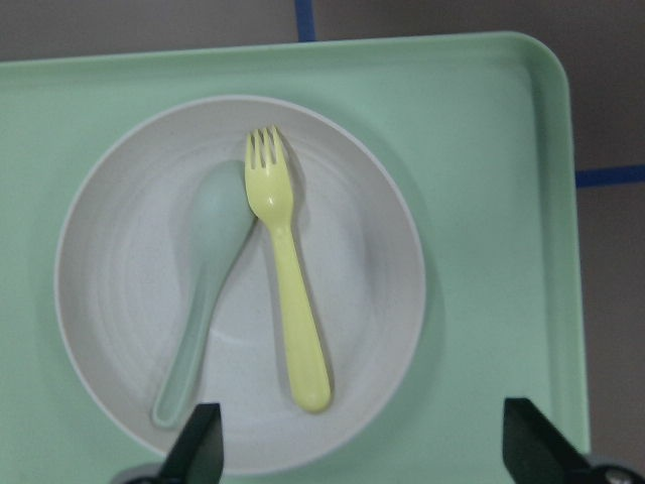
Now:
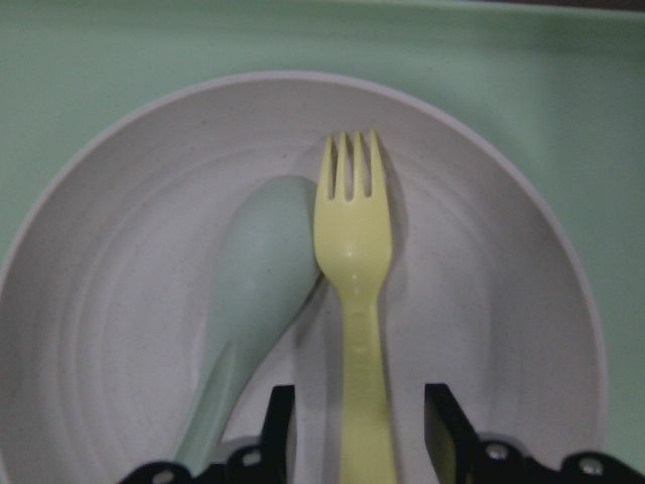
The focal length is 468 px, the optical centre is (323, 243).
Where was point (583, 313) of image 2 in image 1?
[403, 213]
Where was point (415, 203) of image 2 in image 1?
[307, 167]
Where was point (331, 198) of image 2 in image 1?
[253, 168]
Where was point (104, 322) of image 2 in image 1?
[124, 268]
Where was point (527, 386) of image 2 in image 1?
[388, 267]
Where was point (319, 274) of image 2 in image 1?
[254, 217]
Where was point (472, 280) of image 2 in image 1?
[348, 209]
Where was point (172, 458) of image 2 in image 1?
[177, 350]
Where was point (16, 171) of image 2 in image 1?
[54, 183]
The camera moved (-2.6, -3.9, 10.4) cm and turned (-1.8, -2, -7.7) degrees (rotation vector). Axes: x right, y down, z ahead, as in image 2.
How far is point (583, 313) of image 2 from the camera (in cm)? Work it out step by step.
Same point in image 1: (403, 213)
Lens distortion: small
Without the rotation = (403, 213) rotated by (1.8, 2, 7.7) degrees = (424, 210)
Shift in x = 424 − 583 = -159 px
Pixels from centre = 424 − 323 = 101 px
Depth = (focal length × move right − pixels from centre × move ahead) / shift = (468 × (-2.6) − 101 × 10.4) / (-159) = (-1216.8 − 1050.4) / (-159) = -2267.2 / (-159) = 14.3 cm
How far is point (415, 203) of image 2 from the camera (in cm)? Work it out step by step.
Same point in image 1: (307, 167)
Lens distortion: small
Without the rotation = (307, 167) rotated by (1.8, 2, 7.7) degrees = (335, 152)
Shift in x = 335 − 415 = -80 px
Pixels from centre = 335 − 323 = 12 px
Depth = (focal length × move right − pixels from centre × move ahead) / shift = (468 × (-2.6) − 12 × 10.4) / (-80) = (-1216.8 − 124.8) / (-80) = -1341.6 / (-80) = 16.8 cm
